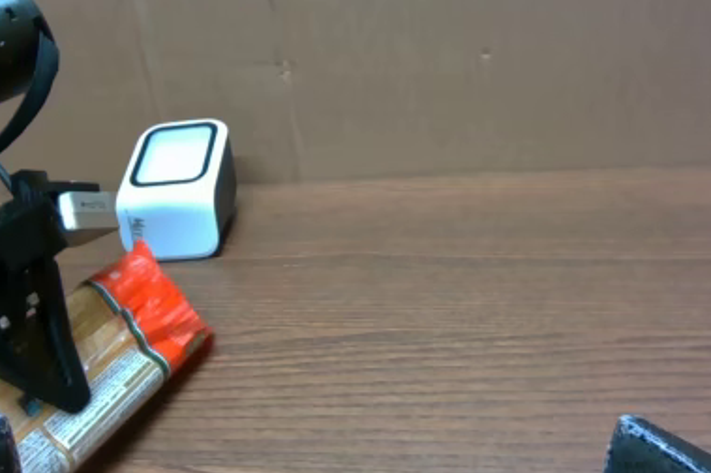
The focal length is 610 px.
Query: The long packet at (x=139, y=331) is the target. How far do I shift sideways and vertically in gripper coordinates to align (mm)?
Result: left by 98 millimeters and down by 129 millimeters
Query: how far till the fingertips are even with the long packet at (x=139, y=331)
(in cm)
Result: 22.1 centimeters
